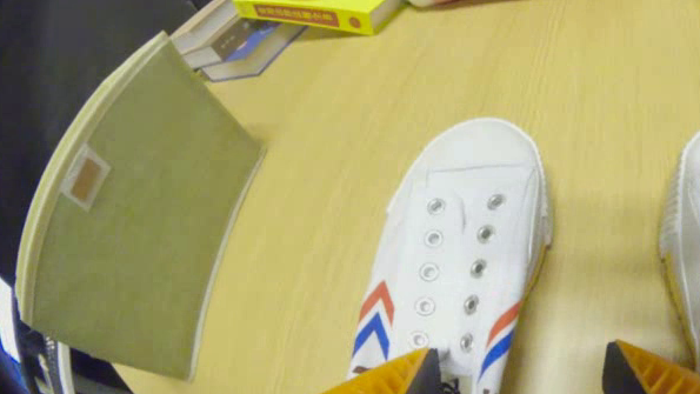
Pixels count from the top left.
Find which of the point at 298,160 and the desk seen at 606,71 lies farther from the camera.
the point at 298,160
Is the point at 534,360 more distant from the camera than 200 mm?
no
For the log: distance between the point at 534,360 and the desk seen at 606,71 (mm)?
244 mm
The point at 298,160 is how far from the point at 237,141 (mm)?
78 mm
What's the distance between the point at 237,246 and the point at 559,206 (mm)?
261 mm
